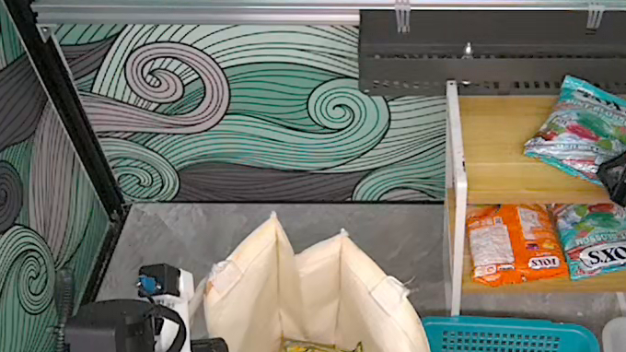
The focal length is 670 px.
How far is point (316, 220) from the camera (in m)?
1.222
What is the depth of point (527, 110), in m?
0.899
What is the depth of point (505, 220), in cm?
95.1
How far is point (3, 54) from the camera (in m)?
0.942
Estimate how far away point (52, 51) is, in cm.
101.8
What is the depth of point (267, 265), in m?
0.816
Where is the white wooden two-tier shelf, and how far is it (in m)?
(486, 163), 0.798 m
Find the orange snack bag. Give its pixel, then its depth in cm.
(510, 243), 93.4 cm
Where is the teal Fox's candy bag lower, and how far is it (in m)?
(602, 240), 0.931 m
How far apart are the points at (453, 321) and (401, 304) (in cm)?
18.3
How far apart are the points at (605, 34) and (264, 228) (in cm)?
56.7
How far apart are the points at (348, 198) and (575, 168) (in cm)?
57.2
